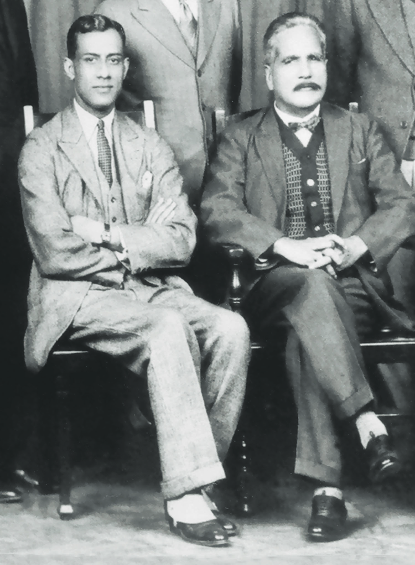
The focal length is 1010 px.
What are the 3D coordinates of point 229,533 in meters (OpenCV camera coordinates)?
(0.06, 0.71, 2.85)

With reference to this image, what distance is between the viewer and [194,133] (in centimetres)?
367

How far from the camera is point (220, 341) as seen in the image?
9.73ft

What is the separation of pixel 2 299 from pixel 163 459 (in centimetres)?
100

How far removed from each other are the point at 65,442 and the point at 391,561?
104 centimetres

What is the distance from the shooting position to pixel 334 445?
2.88 meters

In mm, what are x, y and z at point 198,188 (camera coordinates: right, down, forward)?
(-34, -348, 3729)

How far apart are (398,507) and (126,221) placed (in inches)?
48.9

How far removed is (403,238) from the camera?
323 cm

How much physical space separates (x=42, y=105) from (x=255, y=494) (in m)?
1.78

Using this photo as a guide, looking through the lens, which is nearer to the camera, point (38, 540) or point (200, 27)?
point (38, 540)

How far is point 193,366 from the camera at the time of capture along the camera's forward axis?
287 cm

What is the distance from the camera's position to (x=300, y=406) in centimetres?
291

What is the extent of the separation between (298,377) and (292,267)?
0.34 m

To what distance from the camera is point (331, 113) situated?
338cm

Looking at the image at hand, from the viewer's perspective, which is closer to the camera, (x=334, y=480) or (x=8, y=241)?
(x=334, y=480)

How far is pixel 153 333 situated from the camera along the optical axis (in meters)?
2.90

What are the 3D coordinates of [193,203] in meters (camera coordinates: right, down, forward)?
(-0.05, -0.30, 3.76)

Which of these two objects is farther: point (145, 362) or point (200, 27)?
point (200, 27)

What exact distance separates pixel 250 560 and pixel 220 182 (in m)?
1.25

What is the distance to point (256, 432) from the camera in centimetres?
355
